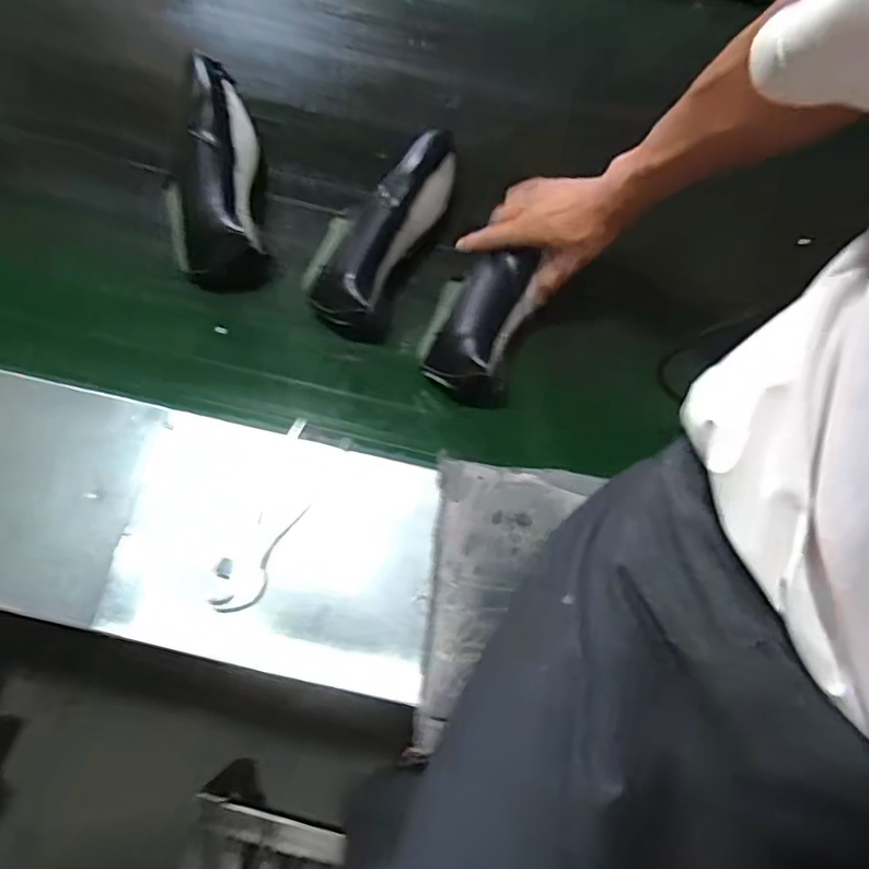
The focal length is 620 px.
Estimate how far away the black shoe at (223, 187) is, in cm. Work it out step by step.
Edge pixels: (204, 54), (221, 291)
True span across the view ≈ 27.6 cm
Apparent span = √((221 − 204)² + (291 − 54)²) = 238 px
Distance from the camera = focal length × true span / apparent span = 620 × 27.6 / 238 = 71.9 cm
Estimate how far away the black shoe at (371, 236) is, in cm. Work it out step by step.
Edge pixels: (440, 129), (339, 335)
True span across the view ≈ 26.1 cm
Apparent span = √((440 − 339)² + (335 − 129)²) = 229 px
Distance from the camera = focal length × true span / apparent span = 620 × 26.1 / 229 = 70.7 cm
